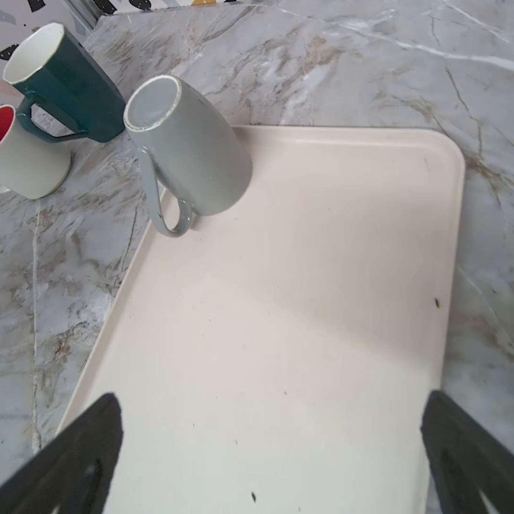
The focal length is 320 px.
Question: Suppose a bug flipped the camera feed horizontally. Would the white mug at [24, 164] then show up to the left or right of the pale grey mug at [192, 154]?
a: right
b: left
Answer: a

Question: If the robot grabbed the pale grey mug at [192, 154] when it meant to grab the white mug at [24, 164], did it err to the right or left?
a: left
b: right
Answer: b

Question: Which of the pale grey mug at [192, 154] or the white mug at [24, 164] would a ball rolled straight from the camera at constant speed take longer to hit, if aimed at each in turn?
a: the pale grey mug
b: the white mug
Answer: b

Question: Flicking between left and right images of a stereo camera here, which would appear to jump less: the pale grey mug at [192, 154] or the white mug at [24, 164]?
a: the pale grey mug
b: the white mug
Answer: b

